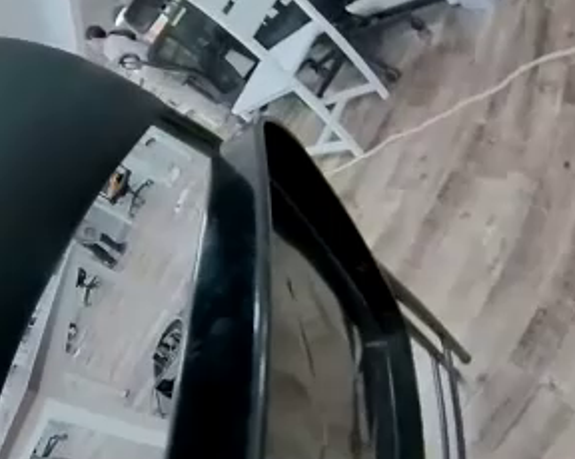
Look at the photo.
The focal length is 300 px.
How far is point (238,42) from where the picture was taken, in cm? 162.3 centimeters.
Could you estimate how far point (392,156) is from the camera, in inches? 48.9 inches.
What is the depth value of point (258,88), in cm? 134.9 centimeters.
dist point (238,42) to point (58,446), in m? 3.847 meters.
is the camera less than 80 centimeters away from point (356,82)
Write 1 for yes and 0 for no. 0
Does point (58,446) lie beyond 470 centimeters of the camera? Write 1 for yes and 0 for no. 0
